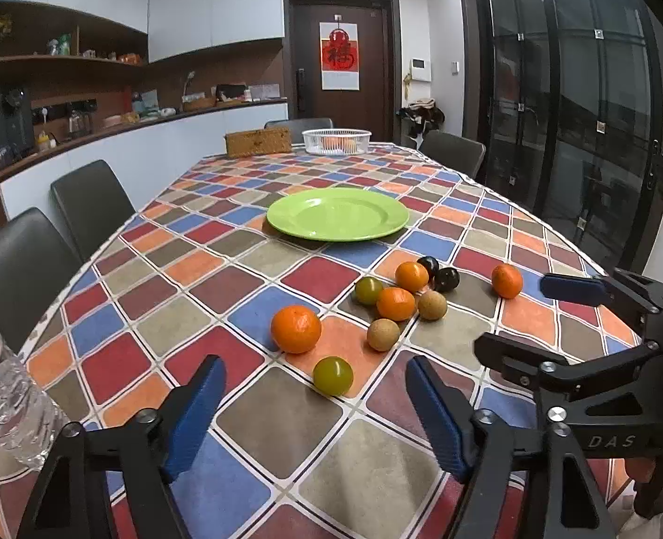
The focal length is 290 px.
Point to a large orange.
295,329
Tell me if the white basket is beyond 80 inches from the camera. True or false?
False.
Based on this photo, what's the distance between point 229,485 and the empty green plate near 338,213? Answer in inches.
16.0 inches.
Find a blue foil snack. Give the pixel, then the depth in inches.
Blue foil snack not visible.
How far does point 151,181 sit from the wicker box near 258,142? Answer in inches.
36.7 inches.
